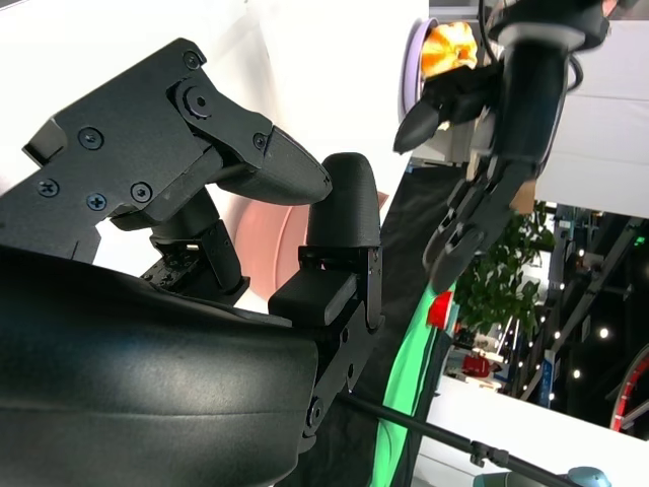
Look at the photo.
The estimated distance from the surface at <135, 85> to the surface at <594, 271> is 569.0 centimeters.
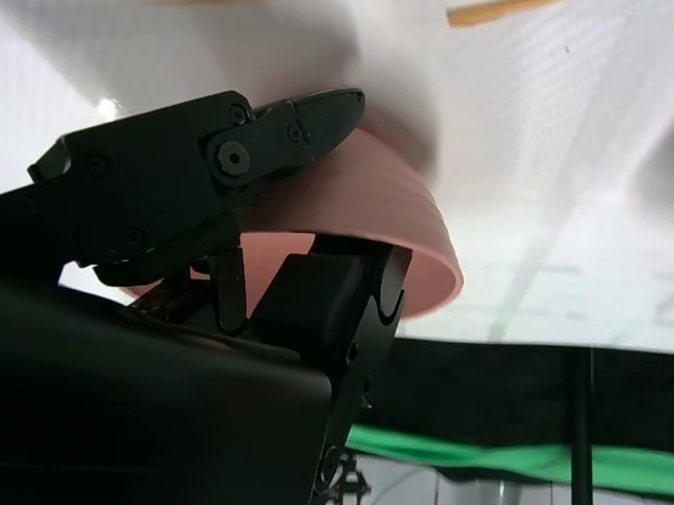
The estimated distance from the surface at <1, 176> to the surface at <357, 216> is 23.7 centimeters.
